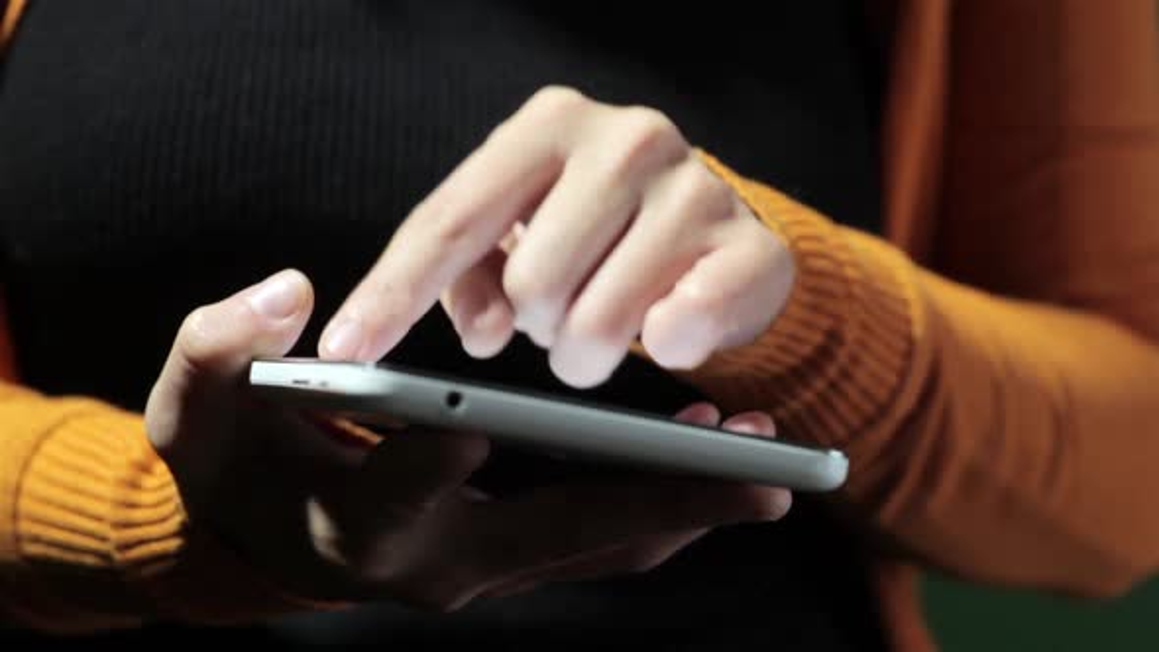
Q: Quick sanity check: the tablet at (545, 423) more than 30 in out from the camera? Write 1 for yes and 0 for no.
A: 0
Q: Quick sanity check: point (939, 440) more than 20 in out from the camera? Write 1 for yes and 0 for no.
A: 1
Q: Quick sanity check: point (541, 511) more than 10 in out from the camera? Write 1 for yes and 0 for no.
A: 1
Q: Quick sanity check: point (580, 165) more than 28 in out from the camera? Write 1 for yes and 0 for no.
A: 0
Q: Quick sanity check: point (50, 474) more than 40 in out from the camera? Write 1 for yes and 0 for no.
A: 0
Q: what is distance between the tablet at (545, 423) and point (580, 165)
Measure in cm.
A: 9.8 cm
